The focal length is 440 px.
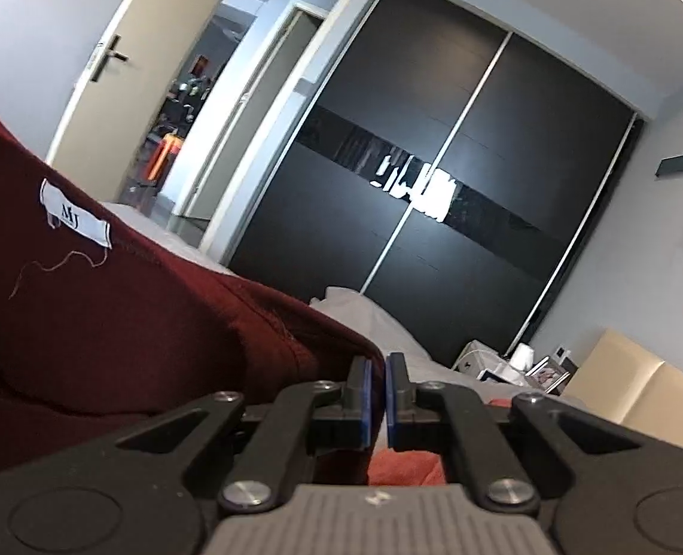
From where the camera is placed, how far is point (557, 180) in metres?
2.380

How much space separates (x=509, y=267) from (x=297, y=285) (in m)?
1.244

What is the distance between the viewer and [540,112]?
234.2 centimetres

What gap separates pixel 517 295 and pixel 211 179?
282.0cm

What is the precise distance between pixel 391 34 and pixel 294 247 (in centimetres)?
142.9

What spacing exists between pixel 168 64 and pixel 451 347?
2.442 metres

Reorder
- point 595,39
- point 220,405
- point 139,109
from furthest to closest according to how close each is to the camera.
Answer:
point 139,109
point 595,39
point 220,405

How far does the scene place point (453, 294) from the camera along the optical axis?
2.526m

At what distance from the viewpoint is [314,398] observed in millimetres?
95

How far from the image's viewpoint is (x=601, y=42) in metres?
2.069

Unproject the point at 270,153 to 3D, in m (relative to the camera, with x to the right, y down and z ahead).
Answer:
(-0.420, -0.717, 2.529)

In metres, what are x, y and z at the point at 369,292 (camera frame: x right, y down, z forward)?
(0.164, 0.085, 2.598)

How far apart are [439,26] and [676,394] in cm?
235.9

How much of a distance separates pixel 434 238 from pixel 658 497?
2.527 meters

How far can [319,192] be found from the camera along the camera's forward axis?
2.590 metres

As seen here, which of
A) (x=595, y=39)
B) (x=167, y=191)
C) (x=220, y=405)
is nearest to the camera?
(x=220, y=405)

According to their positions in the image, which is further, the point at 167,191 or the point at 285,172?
the point at 167,191

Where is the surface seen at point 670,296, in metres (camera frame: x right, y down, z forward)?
(1.208, 0.086, 1.335)

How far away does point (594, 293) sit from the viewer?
1.991 metres

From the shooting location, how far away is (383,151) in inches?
99.01

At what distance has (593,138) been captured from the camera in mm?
2311

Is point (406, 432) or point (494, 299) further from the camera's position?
point (494, 299)
